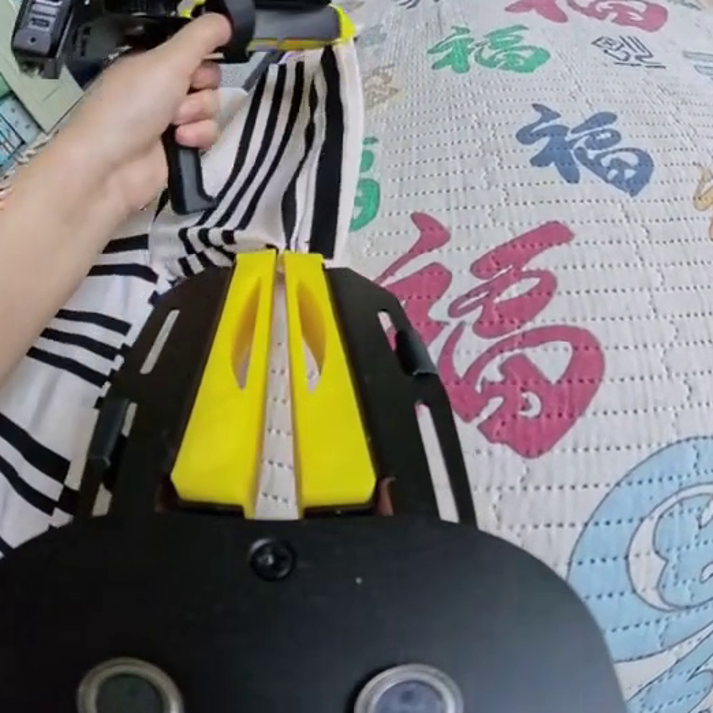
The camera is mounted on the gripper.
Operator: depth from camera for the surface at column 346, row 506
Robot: approx. 6.7 centimeters
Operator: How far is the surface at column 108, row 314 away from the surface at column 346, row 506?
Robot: approx. 24.3 centimeters
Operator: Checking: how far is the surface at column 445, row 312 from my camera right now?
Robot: approx. 19.5 centimeters
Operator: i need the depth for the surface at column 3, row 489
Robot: approx. 18.4 centimeters
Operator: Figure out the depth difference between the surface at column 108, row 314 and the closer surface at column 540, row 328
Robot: approx. 5.2 centimeters
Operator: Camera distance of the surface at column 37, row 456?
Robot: approx. 19.2 centimeters
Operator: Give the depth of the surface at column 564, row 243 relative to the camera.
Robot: approx. 19.3 centimeters
